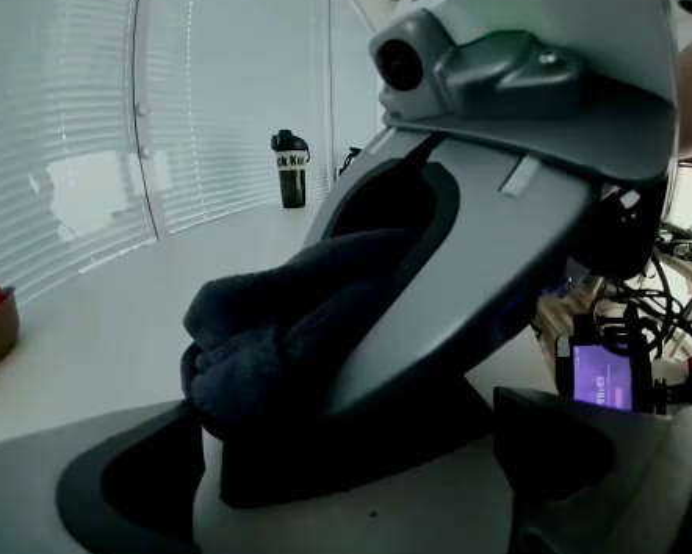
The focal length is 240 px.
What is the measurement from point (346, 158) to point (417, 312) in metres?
1.445

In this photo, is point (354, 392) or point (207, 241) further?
point (207, 241)

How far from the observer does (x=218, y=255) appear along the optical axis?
1.050 ft

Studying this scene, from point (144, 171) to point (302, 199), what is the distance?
1.342ft

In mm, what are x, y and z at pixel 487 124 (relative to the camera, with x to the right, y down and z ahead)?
(50, -55, 69)

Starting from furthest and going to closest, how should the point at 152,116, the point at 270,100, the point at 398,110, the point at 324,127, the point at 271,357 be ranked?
1. the point at 324,127
2. the point at 270,100
3. the point at 152,116
4. the point at 398,110
5. the point at 271,357

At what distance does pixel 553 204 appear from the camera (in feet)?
0.159

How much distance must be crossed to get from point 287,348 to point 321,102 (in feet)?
4.341

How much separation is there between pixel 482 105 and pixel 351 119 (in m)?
1.593

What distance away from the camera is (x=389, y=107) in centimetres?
10.8

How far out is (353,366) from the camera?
0.079 m

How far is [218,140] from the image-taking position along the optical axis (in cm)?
58.4

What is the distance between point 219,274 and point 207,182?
1.575 feet

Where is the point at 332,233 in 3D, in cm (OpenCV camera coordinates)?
(-0.6, -2.1, 11.1)

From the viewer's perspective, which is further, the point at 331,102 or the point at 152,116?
the point at 331,102

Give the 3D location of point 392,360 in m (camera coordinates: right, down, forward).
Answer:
(0.014, 0.026, 0.070)

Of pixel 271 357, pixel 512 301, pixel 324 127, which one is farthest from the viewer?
pixel 324 127

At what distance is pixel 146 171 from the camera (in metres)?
0.411

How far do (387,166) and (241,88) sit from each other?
2.725 feet

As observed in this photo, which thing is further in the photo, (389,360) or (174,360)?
(174,360)

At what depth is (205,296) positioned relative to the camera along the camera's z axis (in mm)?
92

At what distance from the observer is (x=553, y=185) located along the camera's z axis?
49 mm

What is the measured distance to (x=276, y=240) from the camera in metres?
0.371
